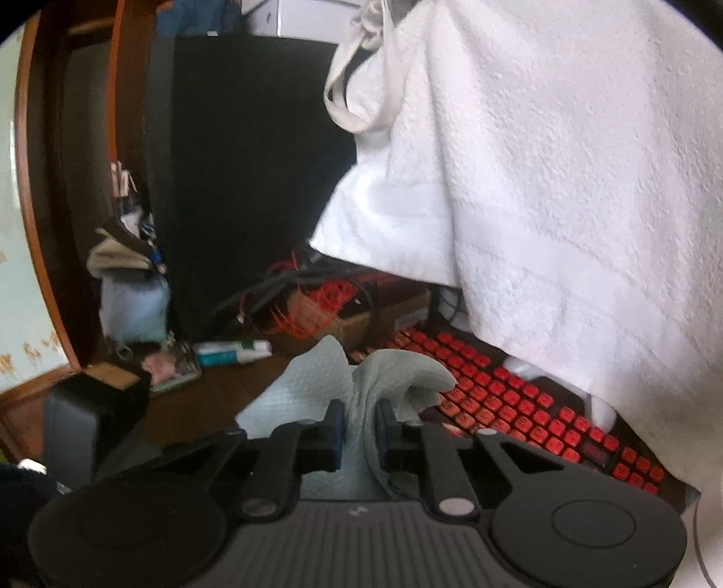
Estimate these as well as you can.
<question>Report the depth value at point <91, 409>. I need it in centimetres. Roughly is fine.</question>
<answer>11 centimetres or so.</answer>
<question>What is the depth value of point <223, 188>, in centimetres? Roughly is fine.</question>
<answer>35 centimetres.</answer>
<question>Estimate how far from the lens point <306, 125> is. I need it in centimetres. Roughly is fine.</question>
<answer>It's 36 centimetres away.</answer>
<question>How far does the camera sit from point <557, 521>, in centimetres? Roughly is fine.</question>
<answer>Approximately 4 centimetres.</answer>
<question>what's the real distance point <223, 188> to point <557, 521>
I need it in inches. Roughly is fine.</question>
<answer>It comes to 16 inches.</answer>
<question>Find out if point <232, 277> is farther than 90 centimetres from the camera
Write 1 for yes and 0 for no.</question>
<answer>0</answer>
